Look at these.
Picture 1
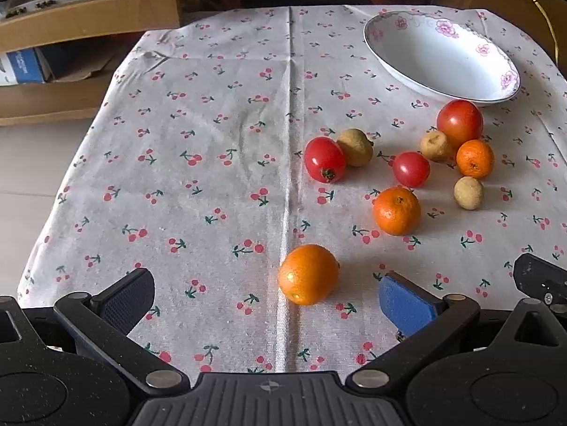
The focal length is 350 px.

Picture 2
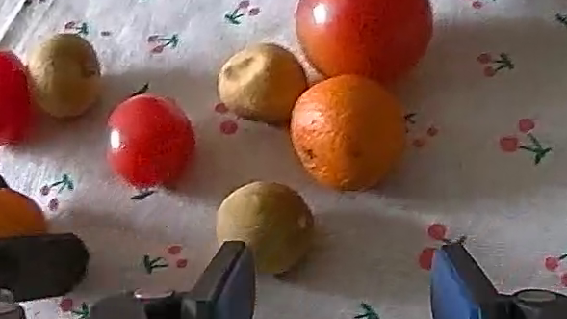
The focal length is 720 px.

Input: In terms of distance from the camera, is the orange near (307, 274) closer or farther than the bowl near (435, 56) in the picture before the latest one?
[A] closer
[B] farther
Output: [A]
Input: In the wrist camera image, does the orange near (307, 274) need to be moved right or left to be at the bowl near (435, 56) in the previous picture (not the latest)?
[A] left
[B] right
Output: [B]
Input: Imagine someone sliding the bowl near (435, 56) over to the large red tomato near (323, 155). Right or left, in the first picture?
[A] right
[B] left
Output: [B]
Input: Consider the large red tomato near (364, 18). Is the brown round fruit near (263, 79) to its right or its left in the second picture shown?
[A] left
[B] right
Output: [A]
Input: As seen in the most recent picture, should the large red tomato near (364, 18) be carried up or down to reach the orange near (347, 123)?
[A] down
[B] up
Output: [A]
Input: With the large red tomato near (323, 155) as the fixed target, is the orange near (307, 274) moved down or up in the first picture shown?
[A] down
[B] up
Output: [B]
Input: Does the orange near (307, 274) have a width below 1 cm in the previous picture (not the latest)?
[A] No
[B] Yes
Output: [A]
